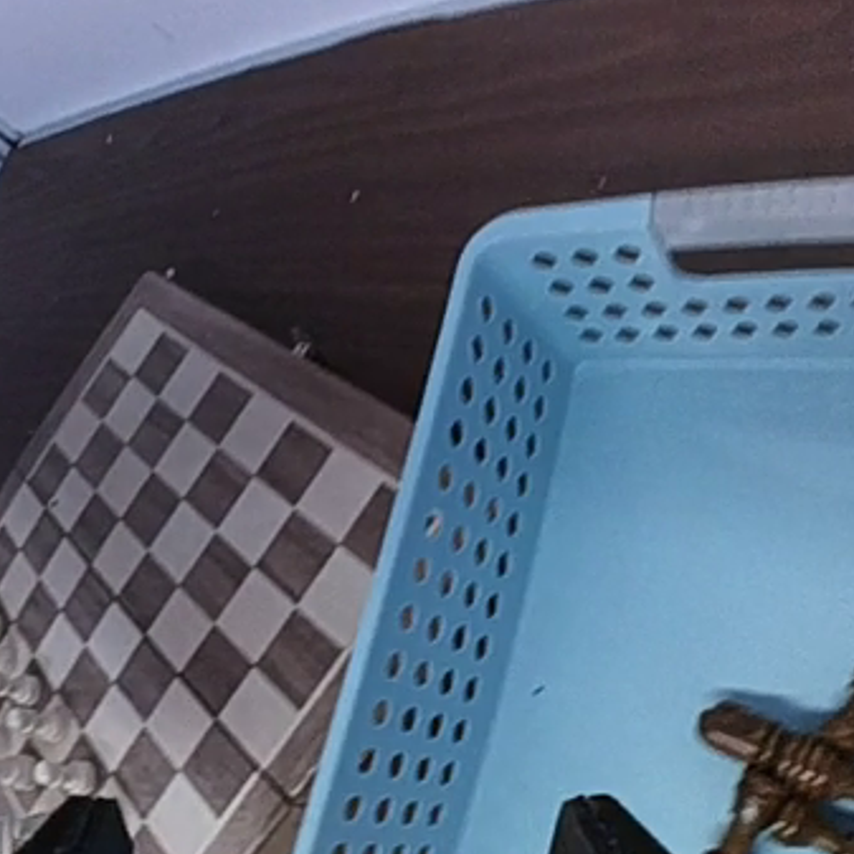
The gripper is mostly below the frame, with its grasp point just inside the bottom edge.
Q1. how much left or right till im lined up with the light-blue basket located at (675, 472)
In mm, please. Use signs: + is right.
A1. +121

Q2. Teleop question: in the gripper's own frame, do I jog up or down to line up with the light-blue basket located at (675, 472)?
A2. down

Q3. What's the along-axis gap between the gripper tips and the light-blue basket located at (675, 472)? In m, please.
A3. 0.188

